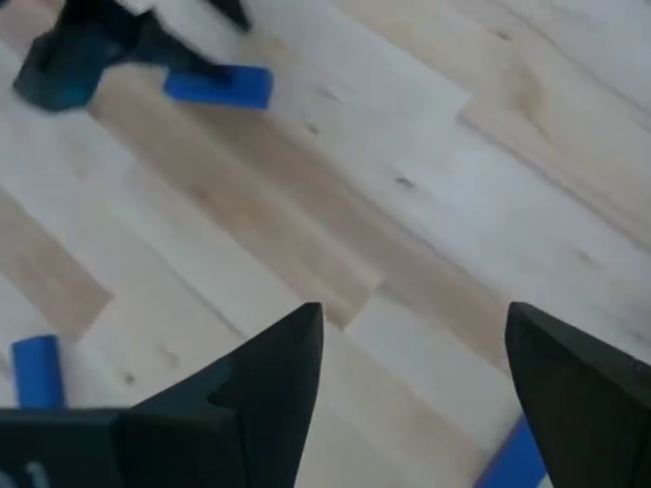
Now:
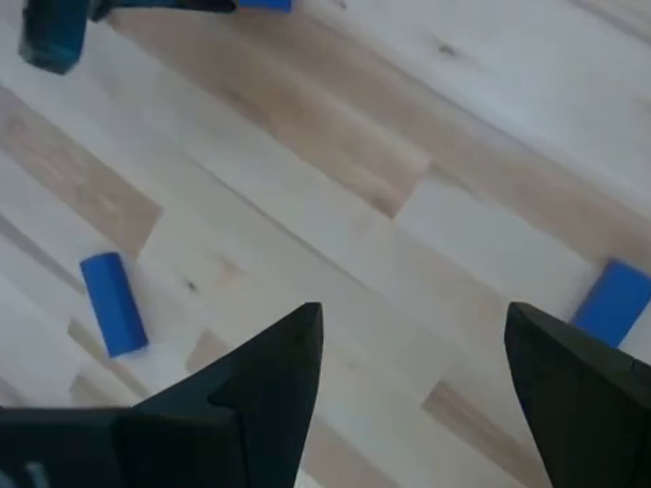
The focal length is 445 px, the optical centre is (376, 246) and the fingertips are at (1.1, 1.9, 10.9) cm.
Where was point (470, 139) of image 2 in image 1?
[420, 263]
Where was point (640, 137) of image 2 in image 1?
[570, 280]
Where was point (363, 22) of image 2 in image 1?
[330, 147]
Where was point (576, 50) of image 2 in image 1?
[517, 197]
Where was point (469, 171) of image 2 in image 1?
[417, 293]
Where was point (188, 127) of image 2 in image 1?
[151, 218]
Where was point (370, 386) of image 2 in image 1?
out of view
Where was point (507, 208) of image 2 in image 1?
[450, 332]
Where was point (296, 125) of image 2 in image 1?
[258, 231]
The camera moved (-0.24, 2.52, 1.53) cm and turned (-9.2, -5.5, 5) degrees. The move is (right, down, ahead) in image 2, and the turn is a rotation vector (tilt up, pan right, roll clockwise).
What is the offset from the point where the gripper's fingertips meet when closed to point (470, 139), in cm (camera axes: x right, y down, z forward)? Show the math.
In image 1: (420, 263)
Lens distortion: small
Without the rotation = (420, 263) rotated by (9.2, 5.5, -5) degrees = (462, 185)
Parallax in y = 185 - 139 = 46 px
Pixels from centre = 185 - 246 = -61 px
Depth = (focal length * move down - pixels from centre * move ahead) / parallax = (445 * 2.52 - (-61) * 1.53) / 46 = (1121.4 - (-93.33)) / 46 = 1214.73 / 46 = 26.4 cm
Right of the camera = (x - centre x) * depth / focal length = (470 - 376) * 26.4 / 445 = 5.6 cm
Down from the camera = (y - centre y) * depth / focal length = (139 - 246) * 26.4 / 445 = -6.3 cm
From the fingertips = (right, down, depth) - fingertips = (5.6, -6.3, 26.4) - (1.1, 1.9, 10.9) = (4.5, -8.2, 15.5) cm
Between the fingers? no
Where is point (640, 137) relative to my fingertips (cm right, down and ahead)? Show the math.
In image 1: (570, 280)
Lens distortion: small
Without the rotation = (570, 280) rotated by (9.2, 5.5, -5) degrees = (623, 188)
Parallax in y = 188 - 137 = 51 px
Pixels from centre = 188 - 246 = -58 px
Depth = (focal length * move down - pixels from centre * move ahead) / parallax = (445 * 2.52 - (-58) * 1.53) / 51 = (1121.4 - (-88.74)) / 51 = 1210.14 / 51 = 23.7 cm
Right of the camera = (x - centre x) * depth / focal length = (640 - 376) * 23.7 / 445 = 14.1 cm
Down from the camera = (y - centre y) * depth / focal length = (137 - 246) * 23.7 / 445 = -5.8 cm
From the fingertips = (right, down, depth) - fingertips = (14.1, -5.8, 23.7) - (1.1, 1.9, 10.9) = (13.0, -7.7, 12.8) cm
Between the fingers? no
